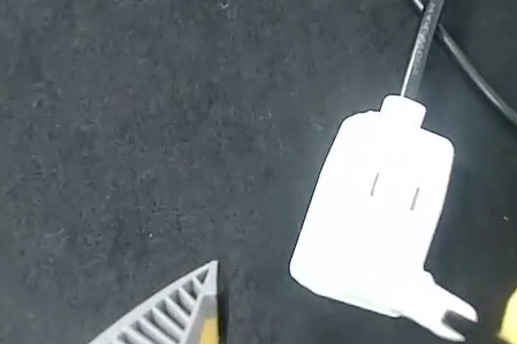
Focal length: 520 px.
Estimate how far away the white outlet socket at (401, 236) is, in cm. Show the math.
Actual span ≈ 4.7 cm
Opposite edges: (375, 312), (437, 135)
Span in pixels = √((437 - 375)² + (312 - 135)²) = 188 px
Distance = focal length · actual span / span in pixels = 520 · 4.7 / 188 = 13.0 cm
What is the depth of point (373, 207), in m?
0.130
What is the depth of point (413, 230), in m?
0.128
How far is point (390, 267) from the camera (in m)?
0.127
